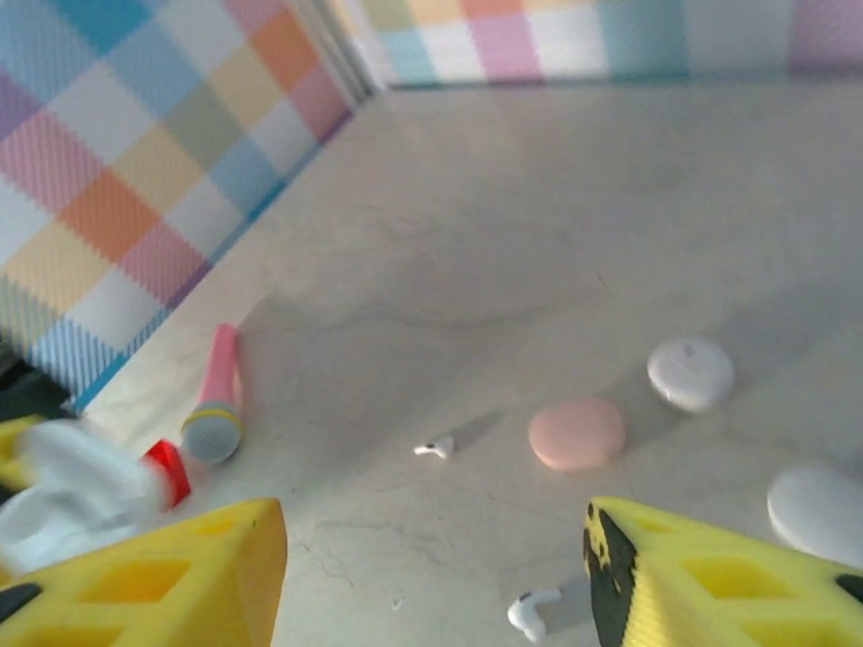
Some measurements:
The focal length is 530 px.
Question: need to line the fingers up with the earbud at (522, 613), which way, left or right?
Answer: right

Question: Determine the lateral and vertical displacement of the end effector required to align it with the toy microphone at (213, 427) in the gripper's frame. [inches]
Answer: 7.5 inches to the left; 8.4 inches down

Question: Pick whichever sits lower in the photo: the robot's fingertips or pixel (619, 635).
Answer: pixel (619, 635)

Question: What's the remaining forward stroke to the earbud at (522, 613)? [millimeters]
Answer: 125 millimeters

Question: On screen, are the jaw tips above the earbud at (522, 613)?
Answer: yes

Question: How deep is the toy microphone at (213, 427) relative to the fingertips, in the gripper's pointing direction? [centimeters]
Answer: 30.9 centimeters

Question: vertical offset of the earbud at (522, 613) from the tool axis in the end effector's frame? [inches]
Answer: 8.0 inches down

